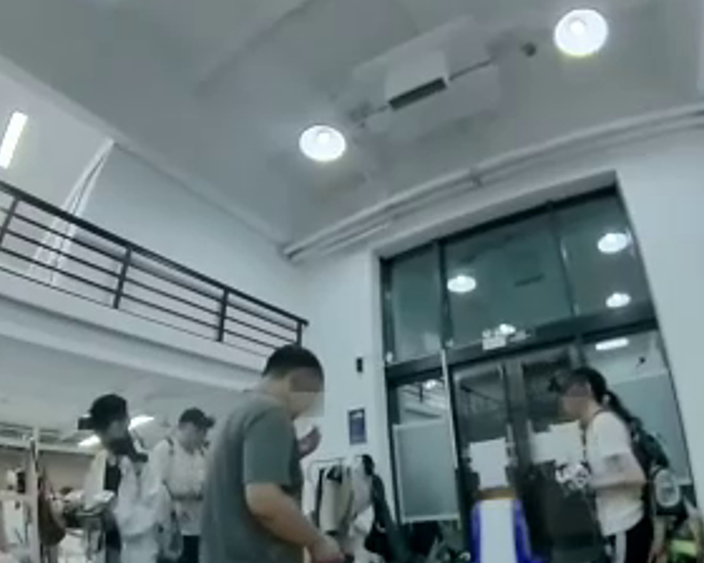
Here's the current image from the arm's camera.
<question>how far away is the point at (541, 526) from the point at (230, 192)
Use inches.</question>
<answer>about 208.1 inches</answer>
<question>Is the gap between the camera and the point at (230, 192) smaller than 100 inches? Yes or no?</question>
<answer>no</answer>
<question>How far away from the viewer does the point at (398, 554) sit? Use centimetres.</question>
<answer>about 315.3 centimetres</answer>
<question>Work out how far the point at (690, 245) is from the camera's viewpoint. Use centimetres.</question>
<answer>about 283.2 centimetres</answer>
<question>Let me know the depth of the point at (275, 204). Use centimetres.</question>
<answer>about 537.2 centimetres</answer>
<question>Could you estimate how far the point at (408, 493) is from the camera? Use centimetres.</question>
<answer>about 388.4 centimetres</answer>
